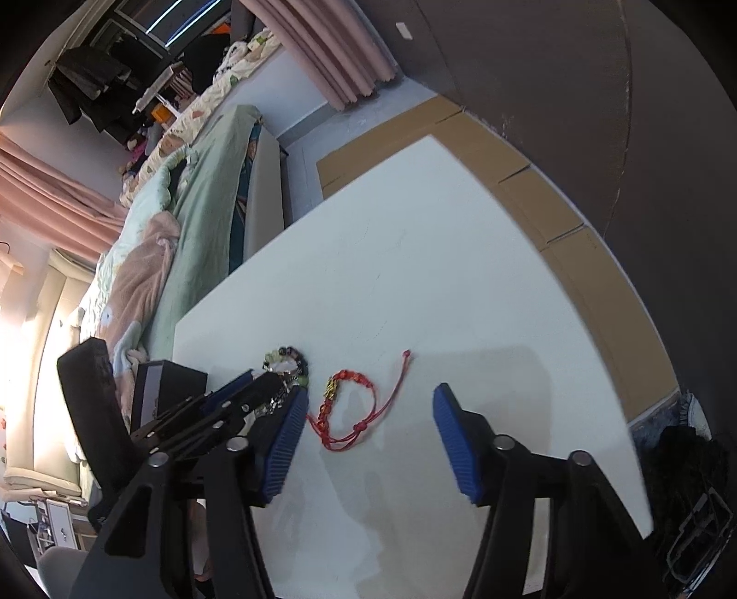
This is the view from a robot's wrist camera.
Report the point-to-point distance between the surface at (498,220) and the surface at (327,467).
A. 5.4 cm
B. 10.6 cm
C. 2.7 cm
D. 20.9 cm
D
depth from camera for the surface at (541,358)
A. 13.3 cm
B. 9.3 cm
A
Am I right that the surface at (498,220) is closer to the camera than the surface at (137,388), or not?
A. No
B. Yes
B
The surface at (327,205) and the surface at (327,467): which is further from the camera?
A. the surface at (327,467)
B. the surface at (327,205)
B
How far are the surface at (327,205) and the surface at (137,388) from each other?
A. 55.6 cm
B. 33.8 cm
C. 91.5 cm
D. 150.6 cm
B
